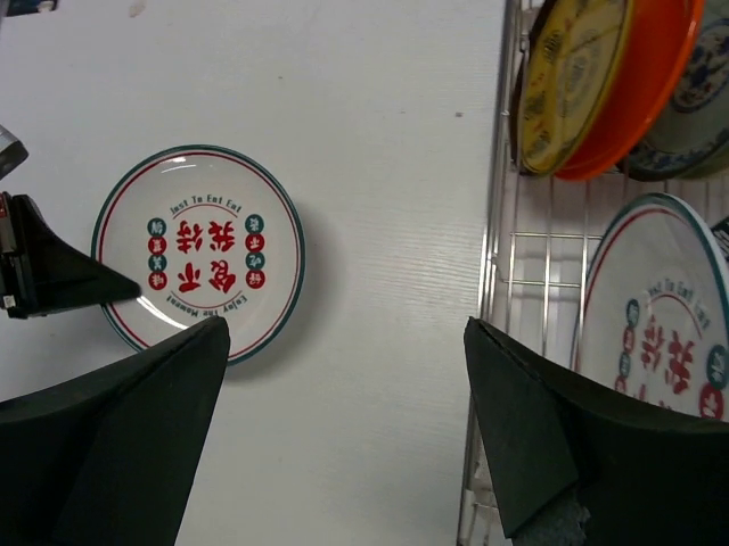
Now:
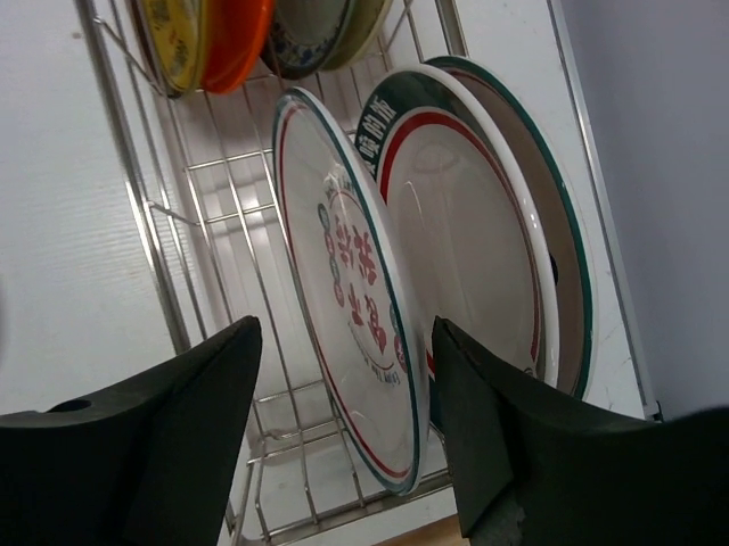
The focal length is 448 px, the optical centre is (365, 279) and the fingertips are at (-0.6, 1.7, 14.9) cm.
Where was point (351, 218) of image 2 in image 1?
[674, 323]
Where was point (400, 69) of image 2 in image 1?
out of view
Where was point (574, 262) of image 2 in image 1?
out of view
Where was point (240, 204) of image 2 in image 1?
[548, 276]
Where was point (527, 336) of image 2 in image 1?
out of view
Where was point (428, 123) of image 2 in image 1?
out of view
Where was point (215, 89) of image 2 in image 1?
[564, 175]
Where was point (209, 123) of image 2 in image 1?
[543, 202]
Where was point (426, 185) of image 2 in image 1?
out of view
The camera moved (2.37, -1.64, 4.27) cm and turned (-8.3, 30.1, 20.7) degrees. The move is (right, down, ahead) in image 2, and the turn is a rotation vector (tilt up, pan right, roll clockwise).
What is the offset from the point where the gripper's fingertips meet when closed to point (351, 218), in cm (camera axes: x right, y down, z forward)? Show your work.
Same point in image 1: (674, 323)
Lens distortion: too large to triangulate
Estimated depth: about 21.3 cm
Right of the camera = (x - centre x) * depth / focal length = (351 - 365) * 21.3 / 448 = -0.7 cm
Down from the camera = (y - centre y) * depth / focal length = (218 - 279) * 21.3 / 448 = -2.9 cm
Offset = (right, down, depth) - fingertips = (-0.7, -2.9, 21.3) - (-0.6, 1.7, 14.9) = (-0.1, -4.6, 6.4) cm
Would the fingertips close on that exact spot? no
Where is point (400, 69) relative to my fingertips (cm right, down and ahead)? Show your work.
Same point in image 1: out of view, so can't triangulate
Estimated depth: about 20.1 cm
Right of the camera = (x - centre x) * depth / focal length = (400 - 365) * 20.1 / 448 = 1.6 cm
Down from the camera = (y - centre y) * depth / focal length = (69 - 279) * 20.1 / 448 = -9.4 cm
Offset = (right, down, depth) - fingertips = (1.6, -9.4, 20.1) - (-0.6, 1.7, 14.9) = (2.2, -11.1, 5.2) cm
Would the fingertips close on that exact spot? no
